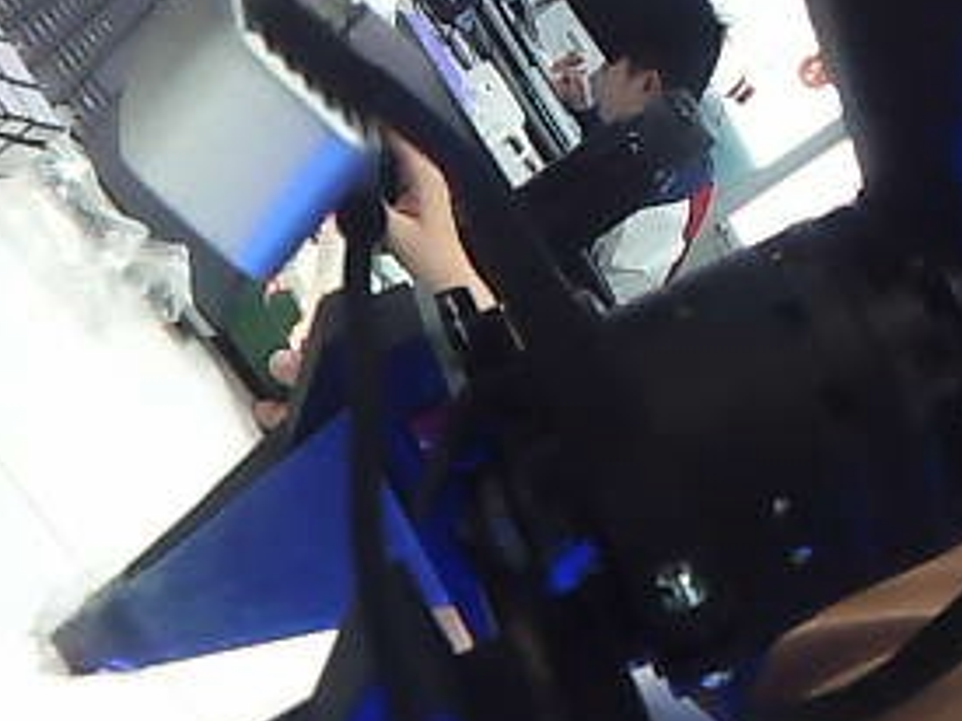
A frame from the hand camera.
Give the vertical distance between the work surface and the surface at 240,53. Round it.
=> about 20 centimeters
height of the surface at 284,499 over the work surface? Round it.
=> about 15 centimeters
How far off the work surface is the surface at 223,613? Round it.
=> about 12 centimeters
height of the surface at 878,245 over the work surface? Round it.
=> about 25 centimeters
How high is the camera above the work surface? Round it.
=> about 24 centimeters
